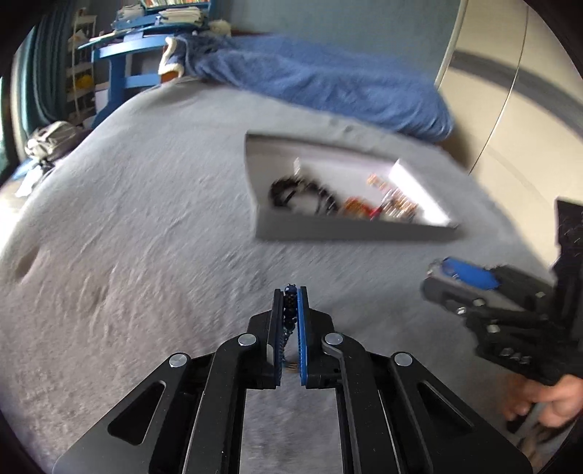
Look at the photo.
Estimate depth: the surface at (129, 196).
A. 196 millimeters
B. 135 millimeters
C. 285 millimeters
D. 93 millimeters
A
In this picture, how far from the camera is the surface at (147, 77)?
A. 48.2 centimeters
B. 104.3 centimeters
B
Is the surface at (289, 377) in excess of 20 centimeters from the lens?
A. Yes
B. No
B
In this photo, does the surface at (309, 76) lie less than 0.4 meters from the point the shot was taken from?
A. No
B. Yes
A
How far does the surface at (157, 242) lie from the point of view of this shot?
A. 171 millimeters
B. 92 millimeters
A
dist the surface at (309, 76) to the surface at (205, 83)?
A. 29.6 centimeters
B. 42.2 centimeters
B
